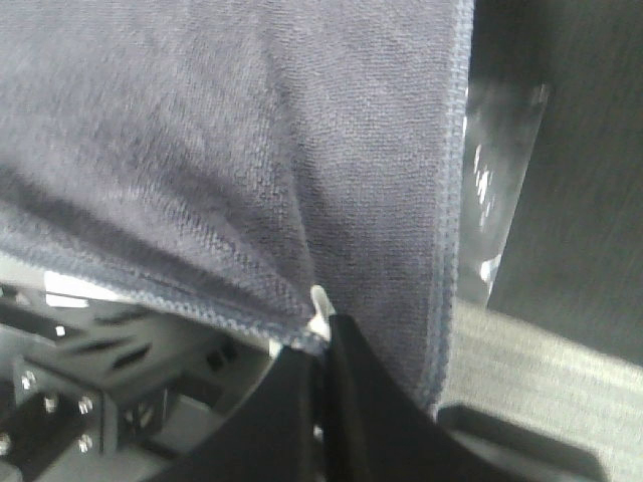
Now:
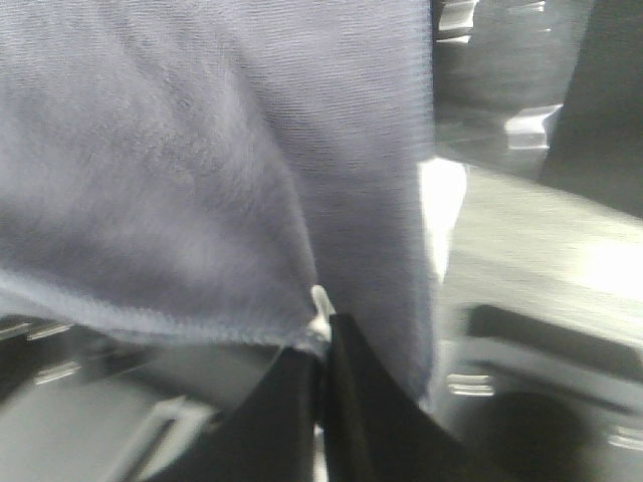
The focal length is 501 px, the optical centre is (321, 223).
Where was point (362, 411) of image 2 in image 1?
on the gripper
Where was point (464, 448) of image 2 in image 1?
on the gripper
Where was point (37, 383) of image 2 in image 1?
[66, 454]
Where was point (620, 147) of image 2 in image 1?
[568, 298]
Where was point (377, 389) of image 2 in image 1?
on the gripper
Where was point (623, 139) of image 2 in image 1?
[570, 292]
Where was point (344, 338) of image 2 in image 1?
on the gripper
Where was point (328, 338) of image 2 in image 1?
on the gripper
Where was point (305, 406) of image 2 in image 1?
on the gripper
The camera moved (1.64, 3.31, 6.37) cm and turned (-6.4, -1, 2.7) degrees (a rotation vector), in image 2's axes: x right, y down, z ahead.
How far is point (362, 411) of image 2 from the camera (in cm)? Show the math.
Match in image 1: it moves with the camera, so can't triangulate
Depth: about 7.8 cm
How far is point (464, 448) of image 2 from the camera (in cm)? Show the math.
Match in image 1: it moves with the camera, so can't triangulate
Depth: about 6.8 cm
